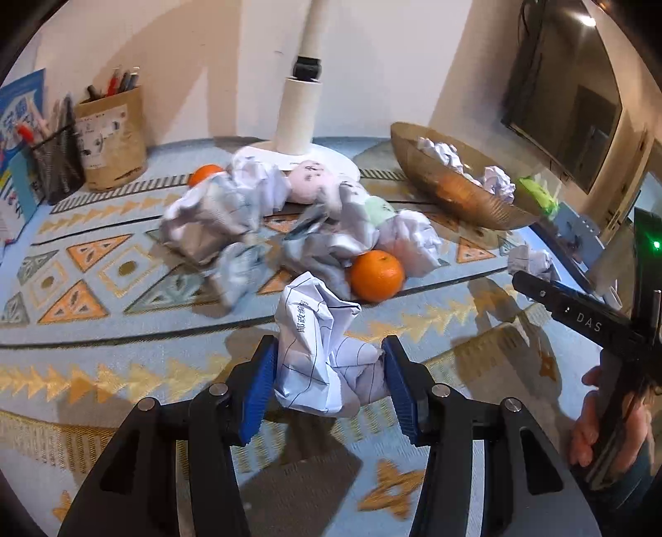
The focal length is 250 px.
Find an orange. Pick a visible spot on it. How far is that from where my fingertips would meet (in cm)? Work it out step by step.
Where the fingertips would meet: at (328, 342), depth ≈ 13.1 cm
Orange: at (375, 273), depth ≈ 16.5 cm
Forward = object depth - fingertip depth = 16.5 - 13.1 = 3.4 cm
Right of the fingertips ≈ 3.1 cm
Down from the fingertips ≈ -3.7 cm
Total distance = sqrt(forward^2 + right^2 + down^2) = sqrt(3.4^2 + 3.1^2 + (-3.7)^2) = 5.9 cm
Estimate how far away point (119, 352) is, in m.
0.112
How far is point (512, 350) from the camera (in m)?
0.176
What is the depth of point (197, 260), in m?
0.159
